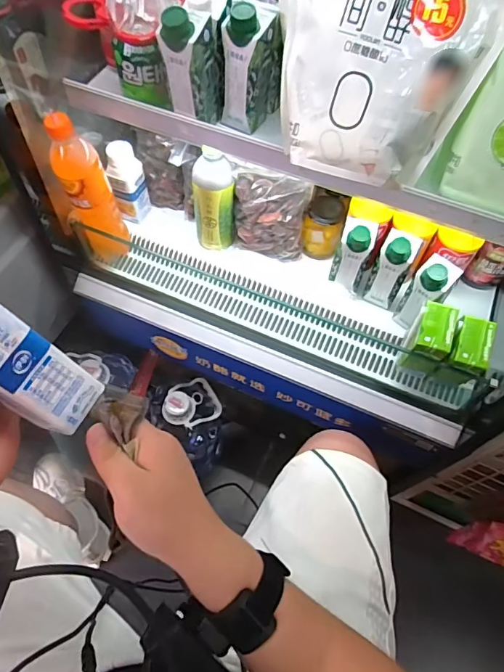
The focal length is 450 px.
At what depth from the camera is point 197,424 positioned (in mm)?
906

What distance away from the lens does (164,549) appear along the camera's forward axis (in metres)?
0.30

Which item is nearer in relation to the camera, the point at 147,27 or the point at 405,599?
the point at 147,27

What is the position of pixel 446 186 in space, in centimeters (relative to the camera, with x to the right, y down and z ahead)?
(21.7, -16.8, 49.9)

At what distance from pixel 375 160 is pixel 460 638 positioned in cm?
120.3

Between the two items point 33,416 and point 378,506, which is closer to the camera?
point 33,416

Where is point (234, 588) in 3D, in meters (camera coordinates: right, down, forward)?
(-0.012, 0.171, 0.302)

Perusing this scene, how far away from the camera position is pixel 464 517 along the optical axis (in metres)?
0.89

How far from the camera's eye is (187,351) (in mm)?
803

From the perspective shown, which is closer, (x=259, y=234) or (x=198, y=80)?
(x=198, y=80)

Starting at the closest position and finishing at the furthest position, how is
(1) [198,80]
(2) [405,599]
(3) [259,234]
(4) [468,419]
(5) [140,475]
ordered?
(5) [140,475]
(1) [198,80]
(4) [468,419]
(3) [259,234]
(2) [405,599]

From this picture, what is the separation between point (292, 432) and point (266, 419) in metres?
0.07

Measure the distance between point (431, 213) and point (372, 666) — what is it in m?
0.43

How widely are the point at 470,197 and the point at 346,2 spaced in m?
0.23

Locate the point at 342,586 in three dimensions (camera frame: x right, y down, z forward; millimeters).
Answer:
(98, 271, 481)

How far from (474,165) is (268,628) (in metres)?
0.47

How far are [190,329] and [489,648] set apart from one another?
3.361 ft

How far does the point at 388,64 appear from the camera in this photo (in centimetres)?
42.2

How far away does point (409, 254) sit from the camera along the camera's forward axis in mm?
627

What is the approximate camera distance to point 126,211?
2.557 ft

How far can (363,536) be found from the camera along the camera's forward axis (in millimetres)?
529

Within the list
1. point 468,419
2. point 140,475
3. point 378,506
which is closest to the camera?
point 140,475

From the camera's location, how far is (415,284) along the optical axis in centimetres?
63.5
